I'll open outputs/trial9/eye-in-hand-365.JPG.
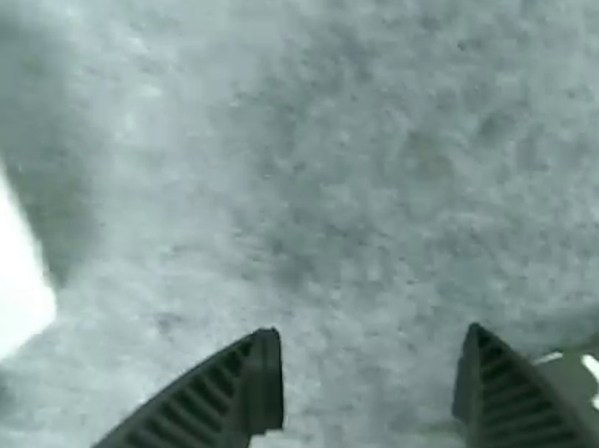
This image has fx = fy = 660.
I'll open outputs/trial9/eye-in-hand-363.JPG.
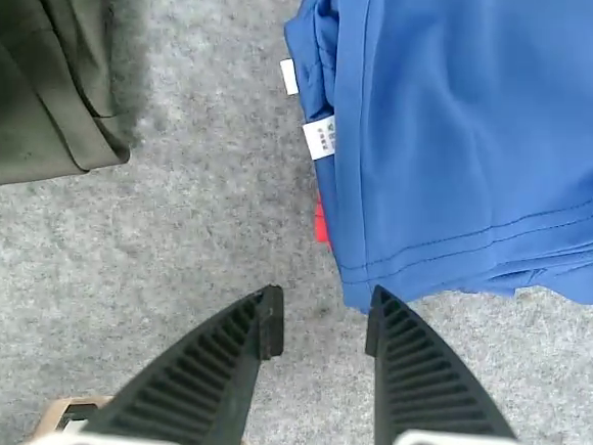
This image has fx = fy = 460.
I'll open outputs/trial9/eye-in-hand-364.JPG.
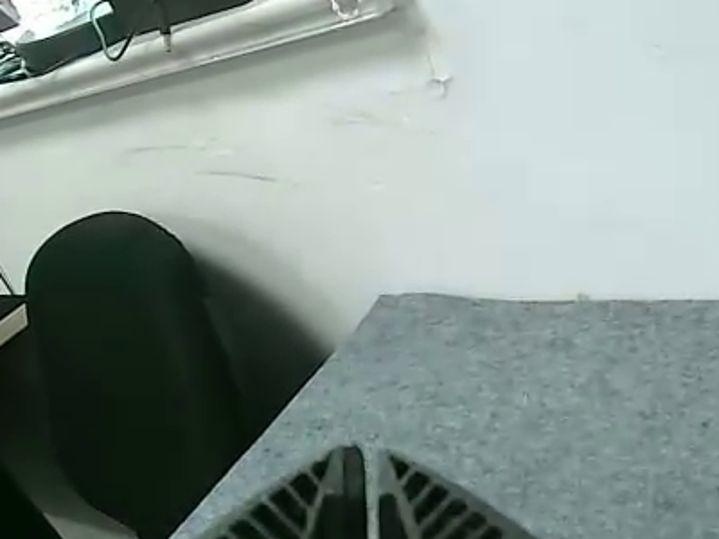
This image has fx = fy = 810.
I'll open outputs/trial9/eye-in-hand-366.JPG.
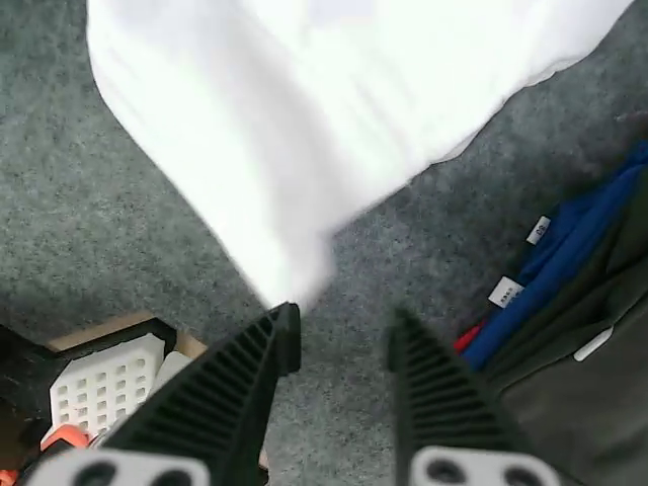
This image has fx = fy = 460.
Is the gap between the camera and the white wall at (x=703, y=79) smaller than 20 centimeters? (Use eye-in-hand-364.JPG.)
No.
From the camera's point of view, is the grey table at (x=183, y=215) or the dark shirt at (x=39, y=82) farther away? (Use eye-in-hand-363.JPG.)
grey table
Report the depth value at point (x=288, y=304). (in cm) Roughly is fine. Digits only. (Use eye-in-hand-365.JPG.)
14
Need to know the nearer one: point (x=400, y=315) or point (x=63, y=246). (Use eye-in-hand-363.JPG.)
point (x=400, y=315)
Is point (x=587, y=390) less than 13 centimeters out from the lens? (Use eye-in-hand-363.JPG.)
No.
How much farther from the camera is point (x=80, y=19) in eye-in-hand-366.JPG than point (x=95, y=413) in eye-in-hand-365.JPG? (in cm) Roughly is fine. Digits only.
4
